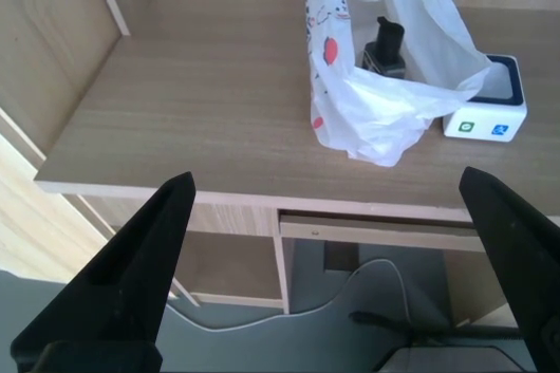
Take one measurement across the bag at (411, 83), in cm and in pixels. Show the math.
Actual size ≈ 20.0 cm
Endpoints: (311, 83), (482, 83)
Size in pixels = 482 - 311 = 171 px
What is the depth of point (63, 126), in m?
0.533
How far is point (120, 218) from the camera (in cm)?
54.9
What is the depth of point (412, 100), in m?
0.345
